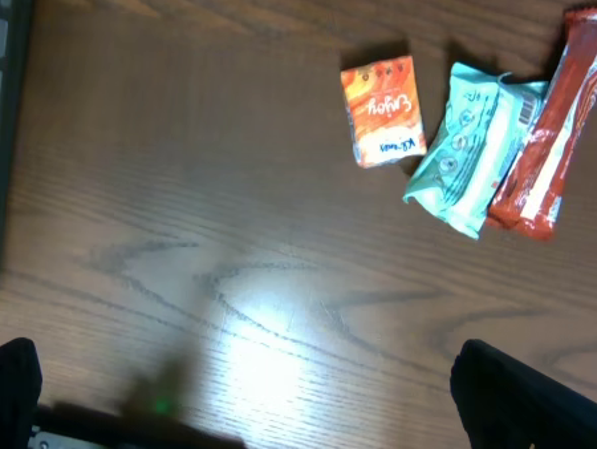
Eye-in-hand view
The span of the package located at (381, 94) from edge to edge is 5.0 cm.
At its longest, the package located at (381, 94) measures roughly 7.3 cm.
